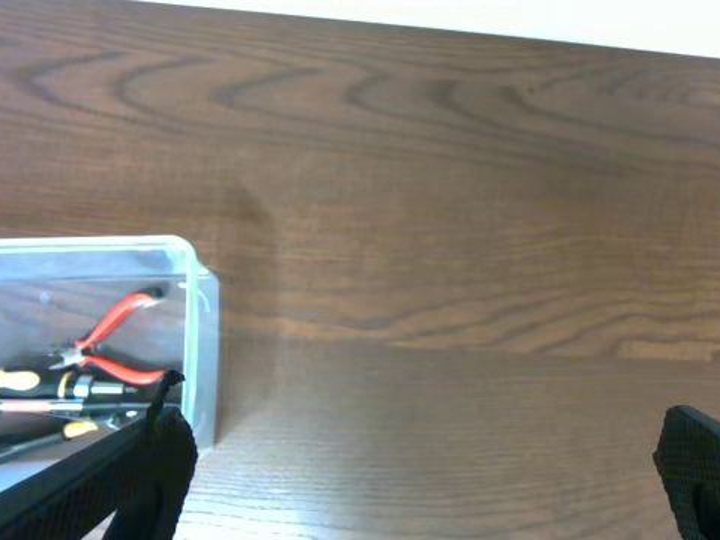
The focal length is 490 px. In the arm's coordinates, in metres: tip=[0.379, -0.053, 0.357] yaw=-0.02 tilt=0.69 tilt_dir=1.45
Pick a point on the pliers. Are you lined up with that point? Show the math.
Pliers: at (114, 321)
Spot straight below the gripper: (390, 406)
Offset right in the picture ≈ -0.248 m
Offset up in the picture ≈ 0.072 m
Picture right, in the arm's axes = (cos(yaw), sin(yaw)) = (cos(-0.02), sin(-0.02)) = (1.000, -0.020)
Picture up, in the arm's axes = (-sin(yaw), cos(yaw)) = (0.020, 1.000)
Move = offset right × picture right + offset up × picture up = -0.248 × (1.000, -0.020) + 0.072 × (0.020, 1.000) = (-0.247, 0.077) m
New position = tip + move = (0.379, -0.053) + (-0.247, 0.077) = (0.132, 0.024) m
Distance to move = √((-0.247)² + 0.077²) = 0.259 m
Lined up (within 0.02 m)? 0.259 ≥ 0.02, so no
